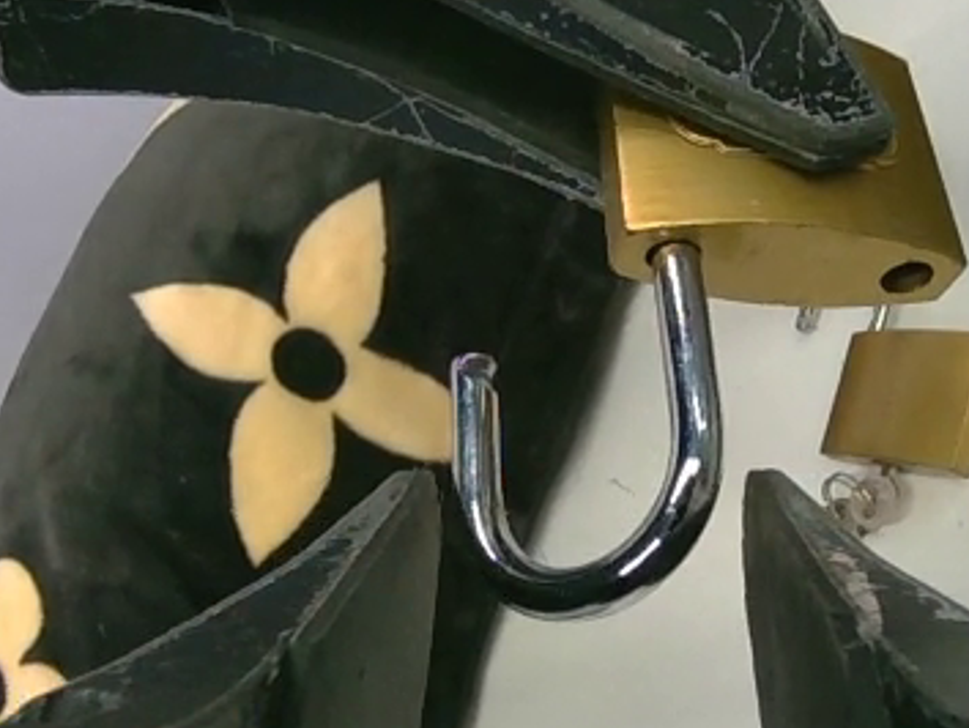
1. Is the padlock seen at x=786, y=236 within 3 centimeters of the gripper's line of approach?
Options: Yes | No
No
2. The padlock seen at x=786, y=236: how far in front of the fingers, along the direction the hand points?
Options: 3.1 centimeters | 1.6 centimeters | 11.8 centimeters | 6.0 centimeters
1.6 centimeters
